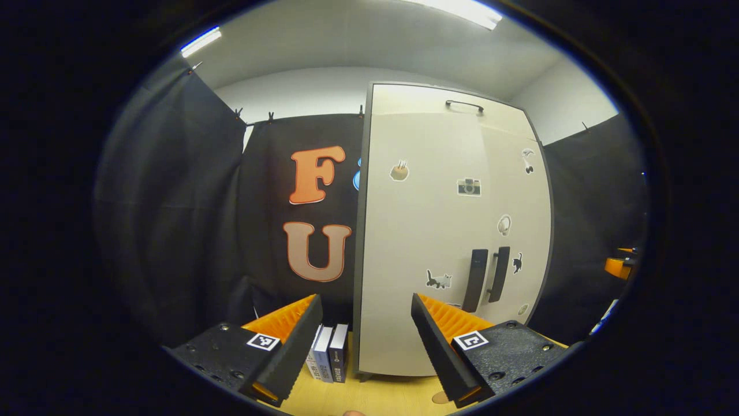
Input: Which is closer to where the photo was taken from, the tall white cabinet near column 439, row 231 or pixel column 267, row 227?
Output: the tall white cabinet near column 439, row 231
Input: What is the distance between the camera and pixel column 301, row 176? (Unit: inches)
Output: roughly 33.3 inches
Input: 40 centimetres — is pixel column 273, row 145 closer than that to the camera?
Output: nope
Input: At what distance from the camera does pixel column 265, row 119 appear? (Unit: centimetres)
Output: roughly 93.1 centimetres
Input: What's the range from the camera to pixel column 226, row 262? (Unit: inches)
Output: roughly 24.3 inches
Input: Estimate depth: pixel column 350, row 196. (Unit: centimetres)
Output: roughly 82.0 centimetres
